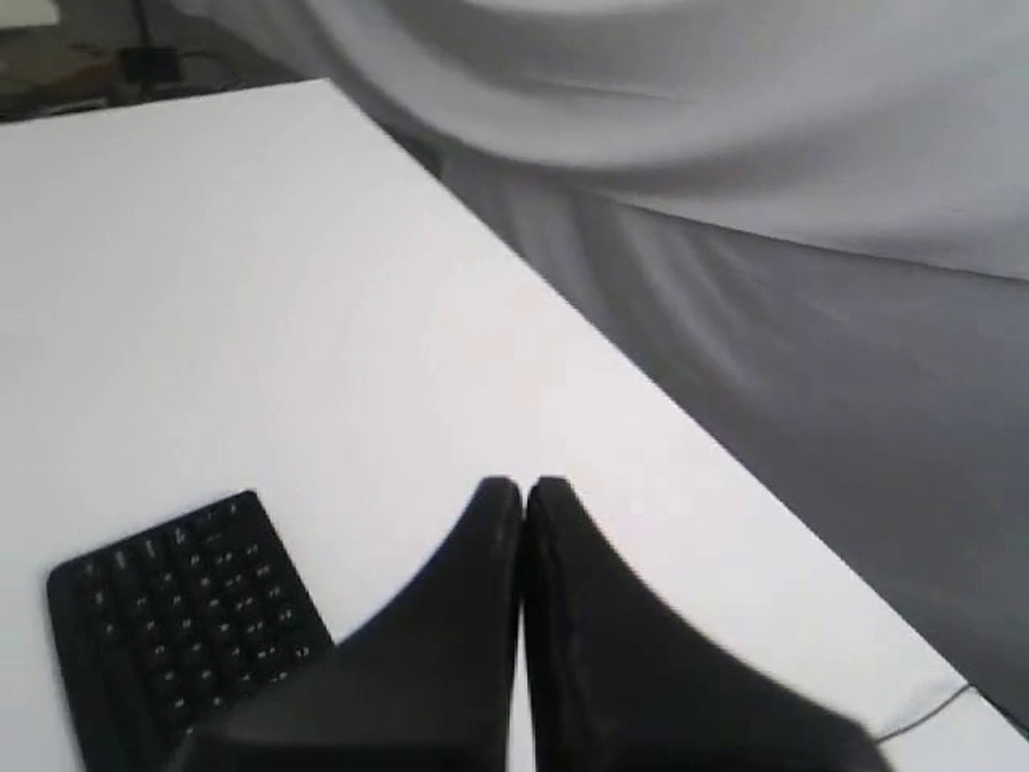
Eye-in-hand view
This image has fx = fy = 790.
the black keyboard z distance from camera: 20.0 inches
